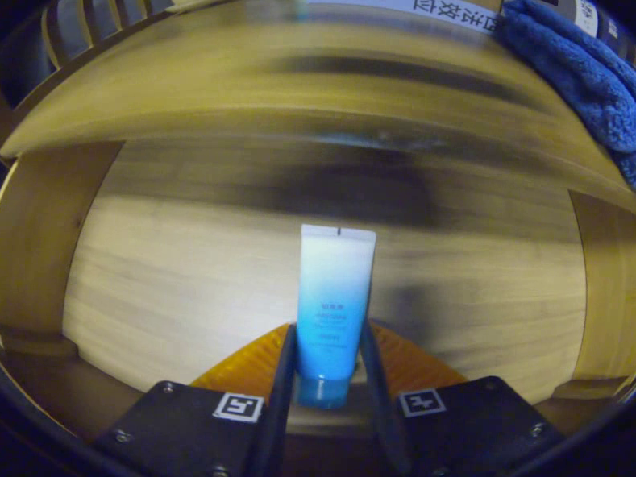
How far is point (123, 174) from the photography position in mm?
208

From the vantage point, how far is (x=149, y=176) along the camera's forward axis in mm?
204

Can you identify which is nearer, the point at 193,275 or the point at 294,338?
the point at 294,338

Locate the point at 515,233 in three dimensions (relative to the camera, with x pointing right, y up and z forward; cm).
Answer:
(15.8, 0.3, 16.9)

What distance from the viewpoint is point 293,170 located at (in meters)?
0.196

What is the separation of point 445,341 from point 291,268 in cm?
11.8

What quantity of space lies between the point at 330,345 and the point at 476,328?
0.106m

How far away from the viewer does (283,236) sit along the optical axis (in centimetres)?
17.8

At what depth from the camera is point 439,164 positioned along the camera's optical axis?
7.55 inches

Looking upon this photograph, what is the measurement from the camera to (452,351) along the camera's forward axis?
0.145 metres

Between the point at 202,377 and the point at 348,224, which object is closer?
the point at 202,377

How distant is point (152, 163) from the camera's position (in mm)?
209

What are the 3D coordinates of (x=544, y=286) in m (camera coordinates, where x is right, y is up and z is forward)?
(0.183, -0.048, 0.152)

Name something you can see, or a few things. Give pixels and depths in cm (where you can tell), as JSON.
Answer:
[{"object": "wooden countertop", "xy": [257, 82]}, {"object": "white-to-blue plastic tube", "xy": [334, 304], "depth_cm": 12.3}]

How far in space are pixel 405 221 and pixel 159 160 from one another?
0.748 ft

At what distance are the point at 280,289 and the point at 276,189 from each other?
83 mm

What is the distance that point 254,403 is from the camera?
0.220 feet
